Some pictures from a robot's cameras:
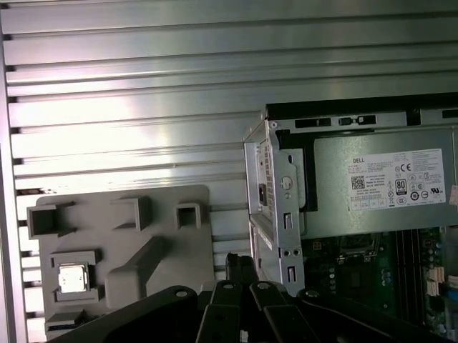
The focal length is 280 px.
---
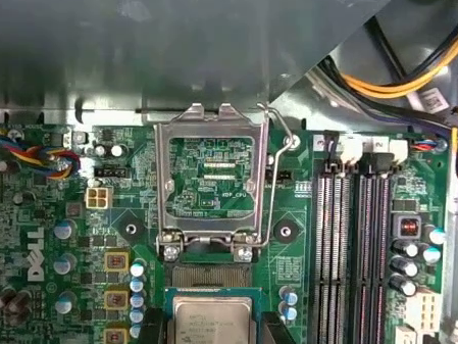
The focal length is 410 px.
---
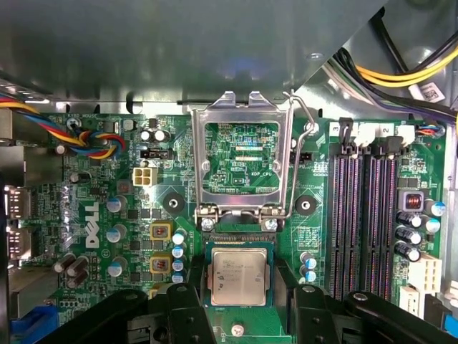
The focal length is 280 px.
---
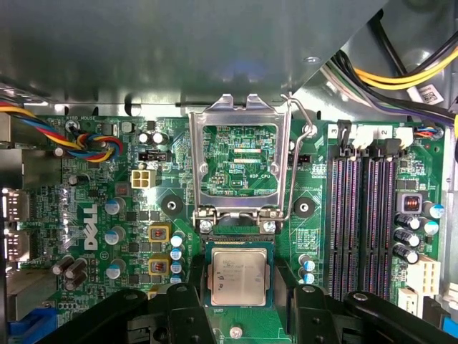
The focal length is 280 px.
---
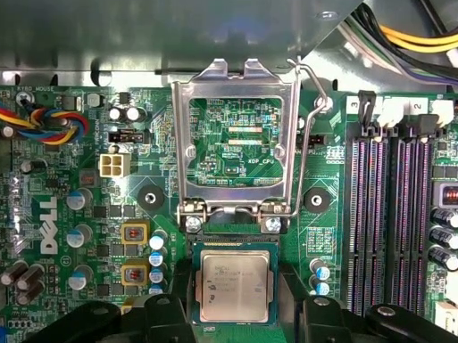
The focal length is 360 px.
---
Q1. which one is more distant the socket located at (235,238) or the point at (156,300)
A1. The socket located at (235,238) lies farther out.

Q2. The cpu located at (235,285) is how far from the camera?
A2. 15.5 centimeters or so.

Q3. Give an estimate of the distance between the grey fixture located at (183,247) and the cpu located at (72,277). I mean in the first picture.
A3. Somewhere around 14.0 centimeters.

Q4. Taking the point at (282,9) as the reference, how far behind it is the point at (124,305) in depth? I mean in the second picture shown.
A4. By about 10.4 centimeters.

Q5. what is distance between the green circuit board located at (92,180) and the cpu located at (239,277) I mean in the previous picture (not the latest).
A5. My estimate is 9.8 centimeters.

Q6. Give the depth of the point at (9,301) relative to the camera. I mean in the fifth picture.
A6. It's 16.0 centimeters away.

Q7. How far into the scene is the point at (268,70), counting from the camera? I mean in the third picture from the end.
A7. The depth is 10.8 centimeters.

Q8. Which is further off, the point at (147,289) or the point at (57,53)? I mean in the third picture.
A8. Probably the point at (147,289).

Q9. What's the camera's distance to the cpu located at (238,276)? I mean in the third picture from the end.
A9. 15.3 centimeters or so.

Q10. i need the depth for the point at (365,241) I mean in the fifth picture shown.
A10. Somewhere near 16.1 centimeters.

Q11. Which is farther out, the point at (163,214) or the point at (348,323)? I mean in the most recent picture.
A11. The point at (163,214), it's more distant.

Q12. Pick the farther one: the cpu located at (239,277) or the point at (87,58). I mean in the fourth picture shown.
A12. The cpu located at (239,277) is more distant.

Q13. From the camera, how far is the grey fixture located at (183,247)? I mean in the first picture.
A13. Close to 36.5 centimeters.

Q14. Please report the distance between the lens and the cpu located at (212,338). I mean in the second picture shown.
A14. The cpu located at (212,338) sits about 15.1 centimeters away.

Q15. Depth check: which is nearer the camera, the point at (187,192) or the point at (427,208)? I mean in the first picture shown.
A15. That would be the point at (427,208).

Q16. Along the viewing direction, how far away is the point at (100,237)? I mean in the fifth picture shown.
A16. It's 16.0 centimeters away.

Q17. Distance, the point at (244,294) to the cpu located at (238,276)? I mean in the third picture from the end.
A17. About 1.1 centimeters apart.

